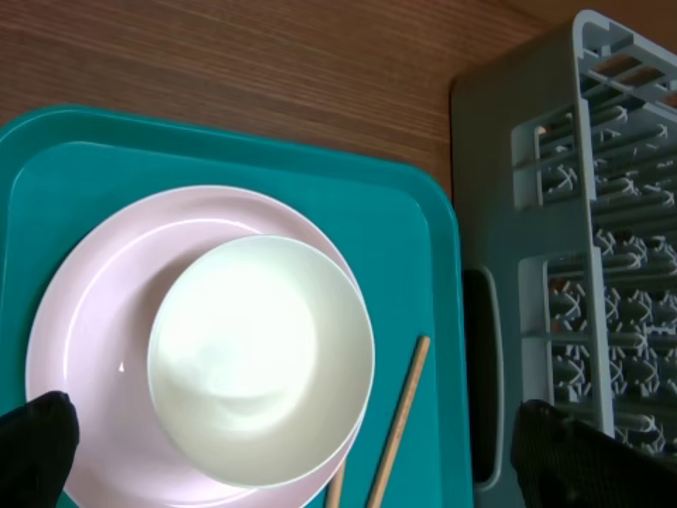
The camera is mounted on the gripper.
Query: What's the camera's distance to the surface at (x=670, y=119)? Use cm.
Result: It's 43.5 centimetres away.
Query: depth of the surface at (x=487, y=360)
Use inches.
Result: That's 13.1 inches.
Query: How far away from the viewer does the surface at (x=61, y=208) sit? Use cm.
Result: 22.5 centimetres or so.
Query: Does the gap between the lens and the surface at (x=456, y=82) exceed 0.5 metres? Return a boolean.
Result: false
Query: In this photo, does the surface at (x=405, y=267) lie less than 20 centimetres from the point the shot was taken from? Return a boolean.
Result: false
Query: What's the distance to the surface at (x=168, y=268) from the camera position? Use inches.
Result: It's 9.6 inches away.
